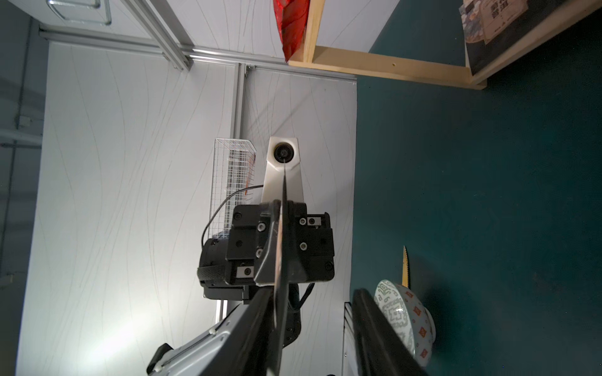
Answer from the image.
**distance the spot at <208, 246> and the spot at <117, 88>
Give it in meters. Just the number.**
0.704

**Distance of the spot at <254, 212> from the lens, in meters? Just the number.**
0.204

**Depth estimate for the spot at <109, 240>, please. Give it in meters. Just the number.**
0.641

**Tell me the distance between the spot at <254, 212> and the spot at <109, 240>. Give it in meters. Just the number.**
0.715

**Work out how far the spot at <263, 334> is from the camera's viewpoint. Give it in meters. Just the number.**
0.079

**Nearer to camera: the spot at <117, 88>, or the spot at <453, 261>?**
spot at <453, 261>

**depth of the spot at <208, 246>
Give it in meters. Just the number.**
0.264

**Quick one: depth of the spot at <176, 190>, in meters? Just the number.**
0.671

